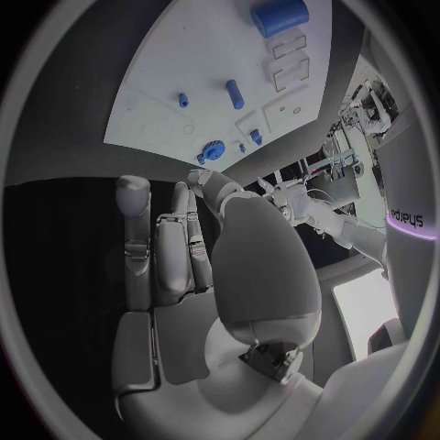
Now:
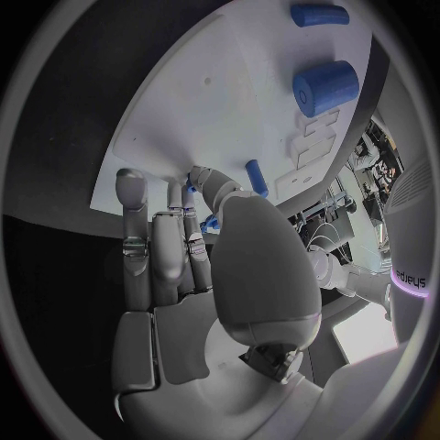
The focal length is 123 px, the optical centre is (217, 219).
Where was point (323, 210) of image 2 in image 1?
[329, 166]
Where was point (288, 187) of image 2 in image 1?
[278, 117]
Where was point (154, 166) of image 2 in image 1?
[154, 89]
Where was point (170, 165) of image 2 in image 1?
[166, 88]
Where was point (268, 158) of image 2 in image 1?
[248, 82]
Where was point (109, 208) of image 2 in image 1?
[121, 141]
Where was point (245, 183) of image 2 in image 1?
[230, 105]
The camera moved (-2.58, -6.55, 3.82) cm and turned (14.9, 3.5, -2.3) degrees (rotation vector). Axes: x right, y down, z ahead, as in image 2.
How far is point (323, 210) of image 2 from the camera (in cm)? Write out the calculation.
In image 1: (329, 166)
Lens distortion: too large to triangulate
Estimated depth ≈ 112.9 cm
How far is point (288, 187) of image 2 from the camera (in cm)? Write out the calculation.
In image 1: (278, 117)
Lens distortion: too large to triangulate
Estimated depth ≈ 25.5 cm
